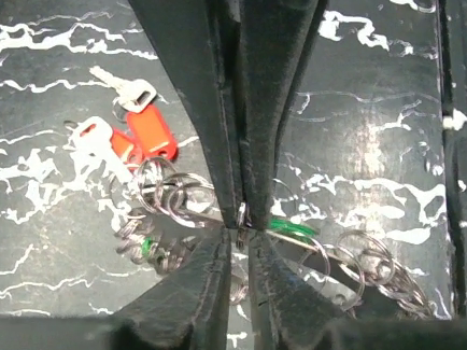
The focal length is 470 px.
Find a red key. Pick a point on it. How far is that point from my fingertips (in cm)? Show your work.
Where the fingertips would meet: at (238, 236), depth ≈ 14.9 cm
Red key: at (147, 125), depth ≈ 31.7 cm
Ahead = object depth − fingertip depth = 31.7 − 14.9 = 16.8 cm
Right of the fingertips ≈ -6.4 cm
Down from the fingertips ≈ -5.6 cm
Distance = √(ahead² + right² + down²) = √(16.8² + (-6.4)² + (-5.6)²) = 18.8 cm
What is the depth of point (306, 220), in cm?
30.0
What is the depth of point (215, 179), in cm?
12.8
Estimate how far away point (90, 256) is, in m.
0.30
